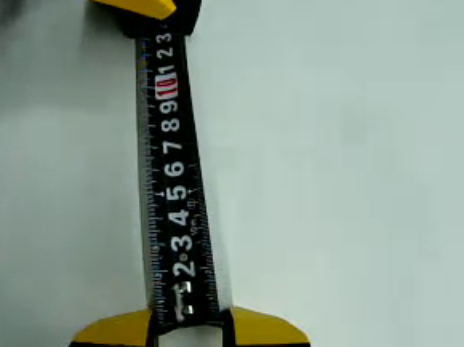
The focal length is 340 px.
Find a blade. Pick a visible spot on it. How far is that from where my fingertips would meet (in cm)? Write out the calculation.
Where the fingertips would meet: pixel (199, 297), depth ≈ 12.5 cm
Blade: pixel (175, 200), depth ≈ 12.4 cm
Ahead = object depth − fingertip depth = 12.4 − 12.5 = -0.1 cm
Right of the fingertips ≈ -0.9 cm
Down from the fingertips ≈ -4.0 cm
Distance = √(ahead² + right² + down²) = √((-0.1)² + (-0.9)² + (-4.0)²) = 4.1 cm
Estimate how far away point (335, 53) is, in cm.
17.5
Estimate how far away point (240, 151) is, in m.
0.153
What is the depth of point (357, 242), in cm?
13.8
